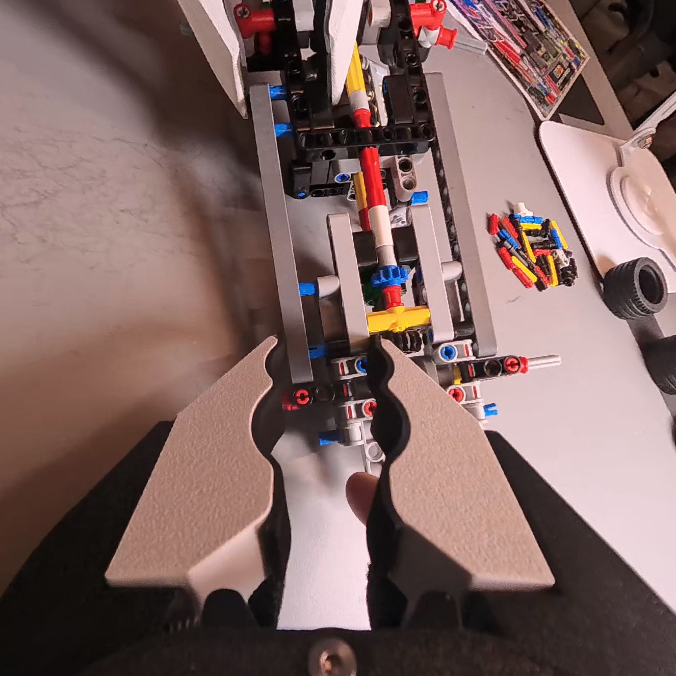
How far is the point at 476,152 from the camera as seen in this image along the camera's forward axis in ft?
1.007

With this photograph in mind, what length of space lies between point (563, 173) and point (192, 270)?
1.058ft

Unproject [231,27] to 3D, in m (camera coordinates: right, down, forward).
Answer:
(-0.036, -0.103, 0.149)

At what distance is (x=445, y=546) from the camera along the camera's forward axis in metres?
0.064

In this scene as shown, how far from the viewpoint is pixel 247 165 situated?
0.204 m

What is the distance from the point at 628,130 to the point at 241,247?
19.48 inches

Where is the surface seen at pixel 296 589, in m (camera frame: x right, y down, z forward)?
(-0.015, 0.091, 0.139)

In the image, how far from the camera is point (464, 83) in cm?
33.7

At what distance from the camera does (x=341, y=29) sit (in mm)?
155

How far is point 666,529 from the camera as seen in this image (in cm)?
25.1

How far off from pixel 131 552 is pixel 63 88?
0.623ft

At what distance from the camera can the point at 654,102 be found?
1.891 m

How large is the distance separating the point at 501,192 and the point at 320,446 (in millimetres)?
236

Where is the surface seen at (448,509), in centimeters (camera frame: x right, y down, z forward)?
(2.0, 3.1, 7.1)

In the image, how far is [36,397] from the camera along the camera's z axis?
0.127 meters

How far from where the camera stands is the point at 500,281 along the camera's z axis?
265 millimetres
